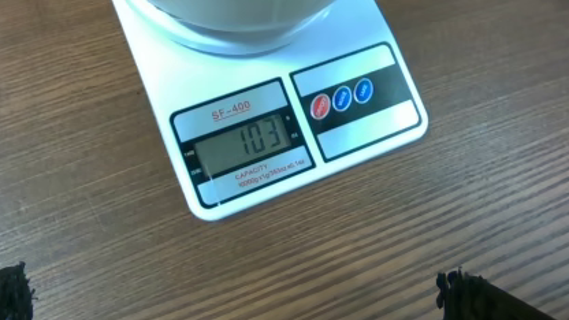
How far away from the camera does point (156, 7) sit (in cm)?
21.0

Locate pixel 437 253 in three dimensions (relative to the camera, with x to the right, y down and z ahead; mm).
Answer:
(89, 55, 273)

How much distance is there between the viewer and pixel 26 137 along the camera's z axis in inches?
9.42

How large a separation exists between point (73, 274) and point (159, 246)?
0.047 m

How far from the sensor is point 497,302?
8.6cm

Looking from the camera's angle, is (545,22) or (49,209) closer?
(49,209)

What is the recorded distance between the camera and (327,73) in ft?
0.858

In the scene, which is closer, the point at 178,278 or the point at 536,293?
the point at 178,278

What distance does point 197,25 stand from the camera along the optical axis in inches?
8.13

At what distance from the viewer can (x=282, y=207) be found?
26.0 centimetres

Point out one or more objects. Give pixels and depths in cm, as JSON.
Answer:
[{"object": "bowl", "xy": [246, 6], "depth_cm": 17.9}, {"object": "scale", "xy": [356, 129], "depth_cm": 26.2}]

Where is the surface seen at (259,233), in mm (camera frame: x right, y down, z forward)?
(-15, 41, 254)

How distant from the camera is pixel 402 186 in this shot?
10.95 inches

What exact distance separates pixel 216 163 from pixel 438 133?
14.6cm

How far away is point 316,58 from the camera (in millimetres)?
261

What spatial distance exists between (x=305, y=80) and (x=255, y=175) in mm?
63

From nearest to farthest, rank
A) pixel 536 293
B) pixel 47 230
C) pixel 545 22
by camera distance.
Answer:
1. pixel 47 230
2. pixel 536 293
3. pixel 545 22

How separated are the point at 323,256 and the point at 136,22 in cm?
17.1
